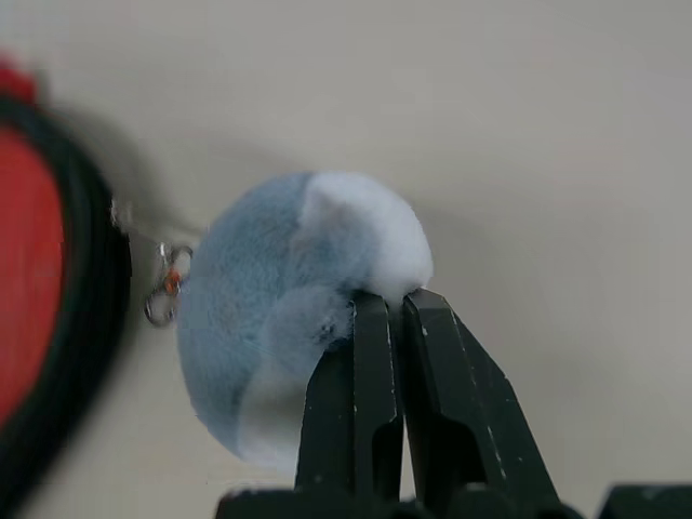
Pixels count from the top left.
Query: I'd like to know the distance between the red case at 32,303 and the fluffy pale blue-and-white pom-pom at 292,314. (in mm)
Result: My estimate is 120 mm.
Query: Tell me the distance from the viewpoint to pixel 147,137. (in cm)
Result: Its depth is about 18.0 cm.
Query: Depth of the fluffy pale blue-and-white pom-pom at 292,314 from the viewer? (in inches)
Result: Somewhere near 3.4 in.
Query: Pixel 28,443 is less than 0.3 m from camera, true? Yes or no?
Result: yes
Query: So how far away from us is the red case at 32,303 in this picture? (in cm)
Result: Its depth is about 15.2 cm.
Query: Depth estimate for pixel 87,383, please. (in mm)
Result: Roughly 146 mm from the viewpoint.
